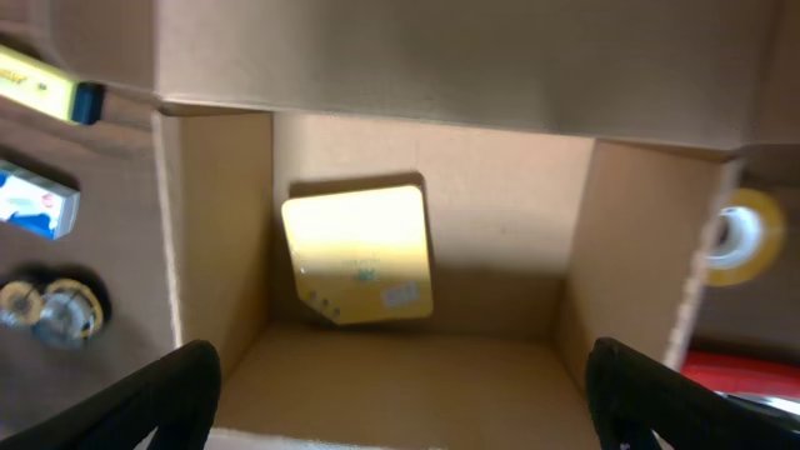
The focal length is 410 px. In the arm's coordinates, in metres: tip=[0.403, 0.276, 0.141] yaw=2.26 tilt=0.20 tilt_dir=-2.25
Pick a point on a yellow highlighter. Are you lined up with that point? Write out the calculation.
Yellow highlighter: pixel (38, 85)
Going straight down, the gripper lands at: (407, 229)
Gap right in the image ≈ -0.200 m
Gap up in the image ≈ 0.078 m
Image right, in the arm's axes = (cos(yaw), sin(yaw)) = (cos(2.26), sin(2.26)) = (-0.636, 0.772)
Image up, in the arm's axes = (-sin(yaw), cos(yaw)) = (-0.772, -0.636)
Move = gap right · image right + gap up · image up = -0.200 · (-0.636, 0.772) + 0.078 · (-0.772, -0.636) = (0.067, -0.204) m
Target = tip + move = (0.403, 0.276) + (0.067, -0.204) = (0.470, 0.072) m
Distance to move = √(0.067² + (-0.204)²) = 0.215 m
Lined up (within 0.02 m)? 0.215 ≥ 0.02, so no
